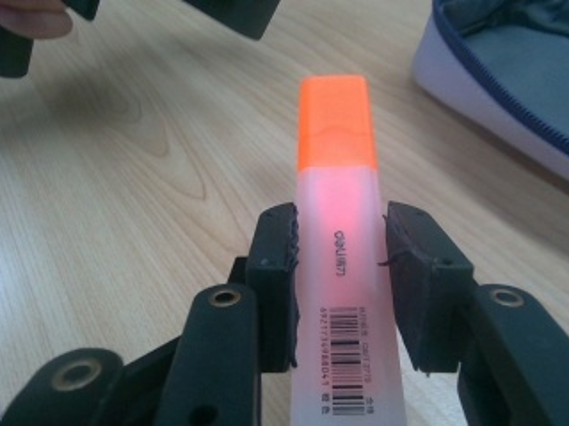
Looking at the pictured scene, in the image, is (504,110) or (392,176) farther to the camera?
(392,176)

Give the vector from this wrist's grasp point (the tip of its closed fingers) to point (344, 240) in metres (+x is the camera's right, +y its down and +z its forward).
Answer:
(-0.003, 0.000, -0.027)

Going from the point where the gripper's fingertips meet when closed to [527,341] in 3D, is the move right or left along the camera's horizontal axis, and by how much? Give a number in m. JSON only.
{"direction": "right", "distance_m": 0.020}

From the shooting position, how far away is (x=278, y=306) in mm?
73

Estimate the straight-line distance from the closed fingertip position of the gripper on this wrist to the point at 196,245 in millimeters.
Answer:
76

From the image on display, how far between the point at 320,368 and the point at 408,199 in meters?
0.110

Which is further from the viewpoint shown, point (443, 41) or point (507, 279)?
point (443, 41)

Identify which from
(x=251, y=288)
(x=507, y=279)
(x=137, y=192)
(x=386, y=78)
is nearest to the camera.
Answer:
(x=251, y=288)

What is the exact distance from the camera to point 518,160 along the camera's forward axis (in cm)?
17.1

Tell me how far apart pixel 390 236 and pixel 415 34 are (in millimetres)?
206

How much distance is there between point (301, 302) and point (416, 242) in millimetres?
27

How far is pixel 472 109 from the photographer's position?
0.165 meters

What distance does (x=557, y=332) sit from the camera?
2.24 inches

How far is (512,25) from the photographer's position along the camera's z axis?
220 mm

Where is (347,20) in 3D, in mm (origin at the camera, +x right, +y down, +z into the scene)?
(44, -133, 262)

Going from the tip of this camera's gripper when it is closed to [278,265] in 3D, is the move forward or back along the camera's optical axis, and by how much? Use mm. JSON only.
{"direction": "back", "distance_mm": 40}

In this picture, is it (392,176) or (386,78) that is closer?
(392,176)

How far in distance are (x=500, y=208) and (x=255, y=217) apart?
0.104 meters

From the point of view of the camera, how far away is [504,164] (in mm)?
170

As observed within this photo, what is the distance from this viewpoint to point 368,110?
103mm

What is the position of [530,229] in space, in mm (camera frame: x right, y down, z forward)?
(99, 7, 149)

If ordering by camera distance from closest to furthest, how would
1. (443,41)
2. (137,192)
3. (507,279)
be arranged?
(507,279)
(443,41)
(137,192)

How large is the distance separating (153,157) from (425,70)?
0.145 metres

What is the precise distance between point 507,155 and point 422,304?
0.136 meters

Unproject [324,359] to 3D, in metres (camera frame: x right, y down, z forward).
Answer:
(0.008, 0.028, 0.073)

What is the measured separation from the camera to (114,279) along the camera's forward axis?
16.1 cm

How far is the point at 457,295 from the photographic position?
69 millimetres
